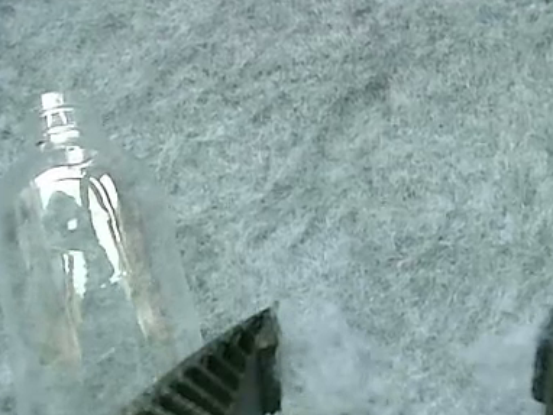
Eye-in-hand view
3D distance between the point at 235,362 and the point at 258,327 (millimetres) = 12
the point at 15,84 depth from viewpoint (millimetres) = 208
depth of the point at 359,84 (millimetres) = 193
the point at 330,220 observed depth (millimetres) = 179
